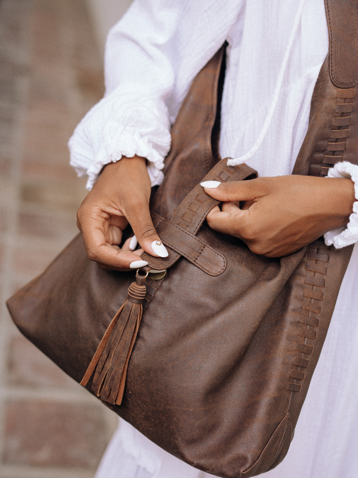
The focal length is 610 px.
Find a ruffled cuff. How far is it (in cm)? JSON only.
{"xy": [121, 136], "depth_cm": 62.8}
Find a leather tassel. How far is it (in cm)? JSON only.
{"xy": [117, 347], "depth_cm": 59.4}
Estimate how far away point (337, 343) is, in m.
0.651
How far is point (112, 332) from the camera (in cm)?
60.2
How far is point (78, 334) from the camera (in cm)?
64.0
